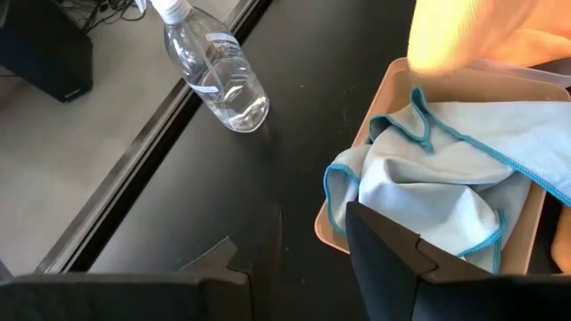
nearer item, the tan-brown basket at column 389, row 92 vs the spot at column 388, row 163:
The spot at column 388, row 163.
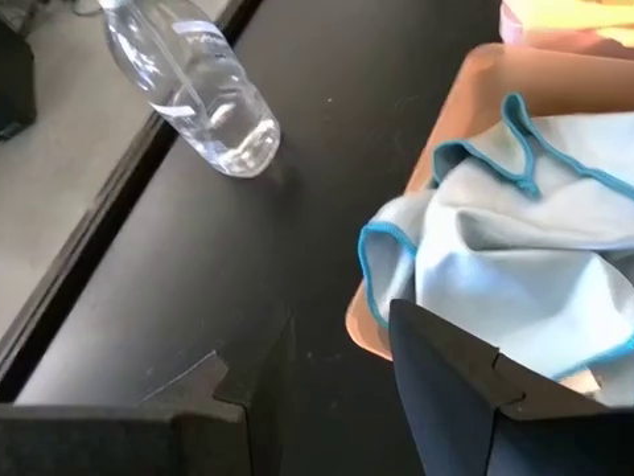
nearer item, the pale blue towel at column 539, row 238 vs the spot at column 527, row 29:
The pale blue towel at column 539, row 238.
